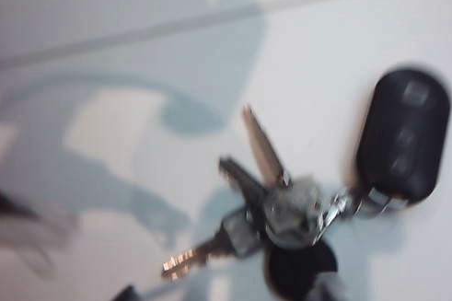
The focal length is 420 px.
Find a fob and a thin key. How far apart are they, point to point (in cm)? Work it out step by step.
Fob: pixel (402, 141), depth ≈ 17.8 cm
Thin key: pixel (237, 239), depth ≈ 17.7 cm
Difference across the image ≈ 8.2 cm
Depth difference = 17.8 − 17.7 = 0.1 cm
Distance = √(difference across the image² + depth difference²) = √(8.2² + 0.1²) = 8.2 cm
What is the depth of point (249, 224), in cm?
17.9
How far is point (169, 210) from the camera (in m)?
0.182
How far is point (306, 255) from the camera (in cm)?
17.3
